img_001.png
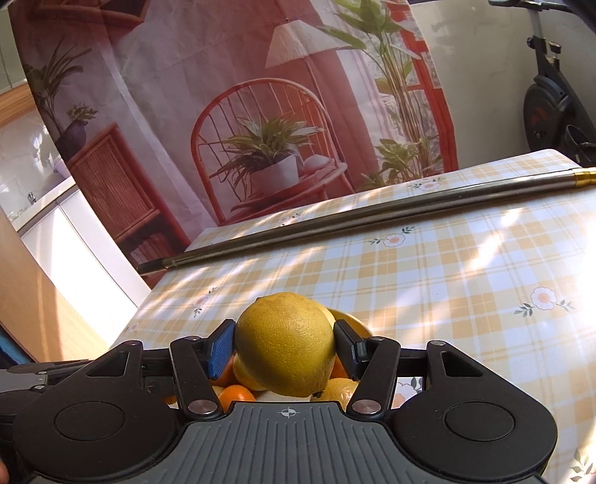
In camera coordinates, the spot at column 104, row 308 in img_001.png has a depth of 44.9 inches.
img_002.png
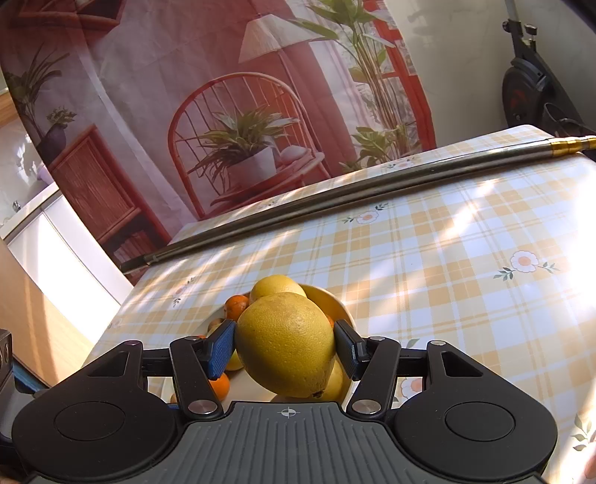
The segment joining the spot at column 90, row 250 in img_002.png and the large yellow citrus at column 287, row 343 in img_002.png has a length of 55.9 inches.
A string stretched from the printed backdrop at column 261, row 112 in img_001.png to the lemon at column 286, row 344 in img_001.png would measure 28.8 inches.
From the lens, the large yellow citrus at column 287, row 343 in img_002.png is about 4.4 inches away.
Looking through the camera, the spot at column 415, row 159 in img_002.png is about 17.7 inches away.
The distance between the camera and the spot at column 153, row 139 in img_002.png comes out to 25.8 inches.
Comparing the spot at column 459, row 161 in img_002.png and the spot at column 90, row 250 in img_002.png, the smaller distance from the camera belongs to the spot at column 459, row 161 in img_002.png.
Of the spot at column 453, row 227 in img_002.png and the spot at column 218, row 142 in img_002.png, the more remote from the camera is the spot at column 218, row 142 in img_002.png.
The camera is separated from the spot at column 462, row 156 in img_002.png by 12.7 inches.
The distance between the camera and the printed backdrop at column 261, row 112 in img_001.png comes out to 27.2 inches.
